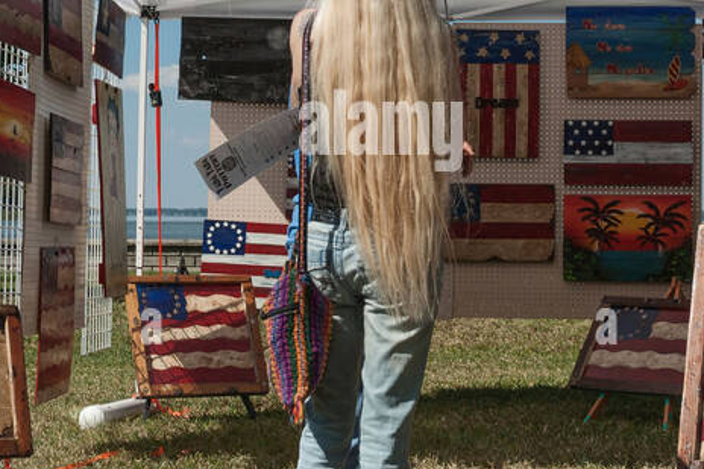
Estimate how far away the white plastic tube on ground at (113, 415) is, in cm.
780.5
